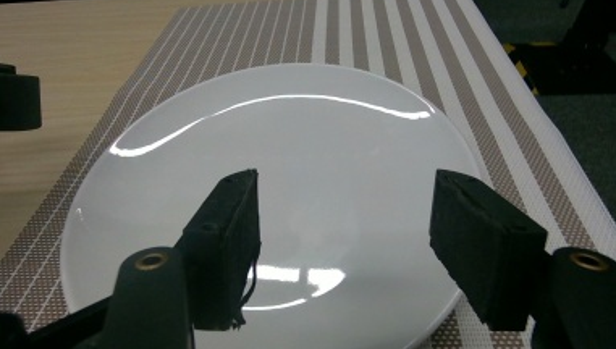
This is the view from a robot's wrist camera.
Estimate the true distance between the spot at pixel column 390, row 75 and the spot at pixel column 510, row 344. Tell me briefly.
7.5 in

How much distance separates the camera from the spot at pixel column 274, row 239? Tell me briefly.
6.9 in, roughly.

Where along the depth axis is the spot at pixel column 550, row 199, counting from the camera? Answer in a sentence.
The depth is 6.8 in.

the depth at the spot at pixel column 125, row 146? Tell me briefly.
Depth: 8.2 in.

